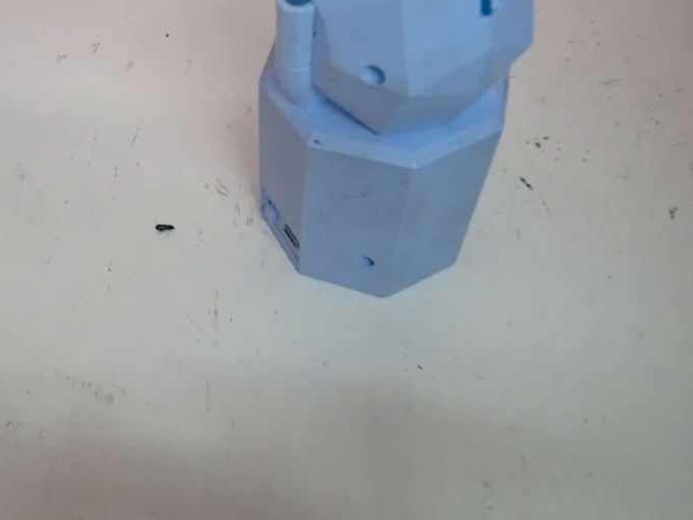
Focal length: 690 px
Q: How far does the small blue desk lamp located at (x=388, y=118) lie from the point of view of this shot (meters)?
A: ~0.148 m
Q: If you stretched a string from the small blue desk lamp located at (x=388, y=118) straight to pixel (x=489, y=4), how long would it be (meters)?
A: ~0.027 m
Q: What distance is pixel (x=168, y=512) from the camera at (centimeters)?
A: ~16.4 cm
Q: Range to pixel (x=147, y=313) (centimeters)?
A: ~19.0 cm
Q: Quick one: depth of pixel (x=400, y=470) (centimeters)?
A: ~17.7 cm
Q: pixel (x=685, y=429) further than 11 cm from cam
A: yes
